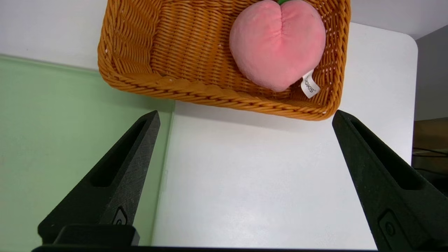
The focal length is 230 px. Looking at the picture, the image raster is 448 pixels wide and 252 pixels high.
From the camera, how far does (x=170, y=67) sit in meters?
0.334

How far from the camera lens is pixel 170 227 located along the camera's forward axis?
33.0 cm

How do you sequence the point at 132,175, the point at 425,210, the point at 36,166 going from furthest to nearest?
the point at 36,166
the point at 132,175
the point at 425,210

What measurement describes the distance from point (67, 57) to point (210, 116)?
227 mm

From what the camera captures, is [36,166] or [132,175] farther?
[36,166]

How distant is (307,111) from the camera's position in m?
0.275

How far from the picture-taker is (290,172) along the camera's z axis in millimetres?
359

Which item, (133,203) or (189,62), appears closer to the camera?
(133,203)

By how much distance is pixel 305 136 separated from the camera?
1.206ft

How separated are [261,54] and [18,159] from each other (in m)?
0.358

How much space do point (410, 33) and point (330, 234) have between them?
393mm

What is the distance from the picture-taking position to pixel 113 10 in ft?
0.845

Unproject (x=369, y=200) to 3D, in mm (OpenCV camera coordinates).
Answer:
(55, 28, 85)

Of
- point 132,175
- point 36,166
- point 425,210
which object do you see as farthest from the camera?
point 36,166

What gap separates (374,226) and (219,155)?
27.3 centimetres

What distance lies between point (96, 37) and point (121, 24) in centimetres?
9.8

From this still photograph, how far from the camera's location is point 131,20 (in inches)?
11.32

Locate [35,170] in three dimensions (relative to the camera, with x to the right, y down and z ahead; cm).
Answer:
(-26.5, 6.0, 31.3)

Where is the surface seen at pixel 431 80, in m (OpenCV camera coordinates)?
(0.536, -0.121, 0.586)

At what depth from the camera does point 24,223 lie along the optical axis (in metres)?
0.306

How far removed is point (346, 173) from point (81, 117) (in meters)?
0.418

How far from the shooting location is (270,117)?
1.192 ft

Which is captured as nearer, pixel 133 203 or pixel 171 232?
pixel 133 203
